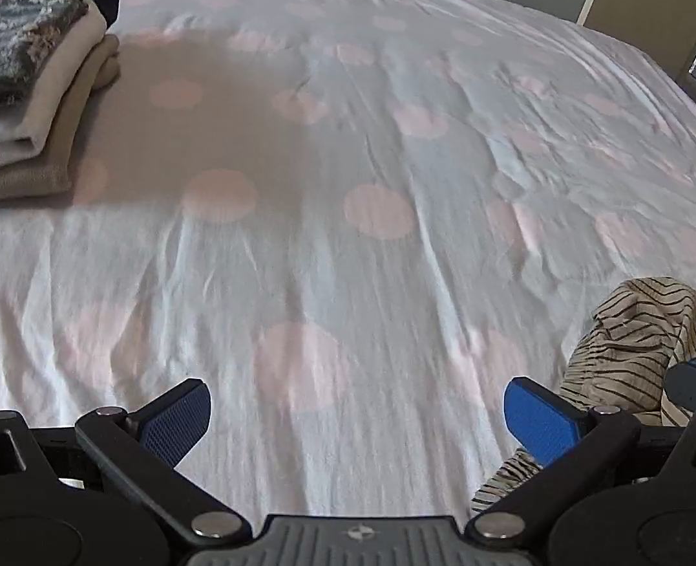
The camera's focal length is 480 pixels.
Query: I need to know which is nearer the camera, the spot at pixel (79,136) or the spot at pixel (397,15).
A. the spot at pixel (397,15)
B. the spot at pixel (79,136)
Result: B
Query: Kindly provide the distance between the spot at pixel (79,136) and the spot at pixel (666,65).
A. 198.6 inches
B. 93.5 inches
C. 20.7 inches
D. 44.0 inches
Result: B
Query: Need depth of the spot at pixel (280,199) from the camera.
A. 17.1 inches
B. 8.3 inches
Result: A
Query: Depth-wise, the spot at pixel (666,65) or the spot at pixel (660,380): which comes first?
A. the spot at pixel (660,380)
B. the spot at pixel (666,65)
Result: A
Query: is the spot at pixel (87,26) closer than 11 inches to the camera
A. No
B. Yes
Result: A
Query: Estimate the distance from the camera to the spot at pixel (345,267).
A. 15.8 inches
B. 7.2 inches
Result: A
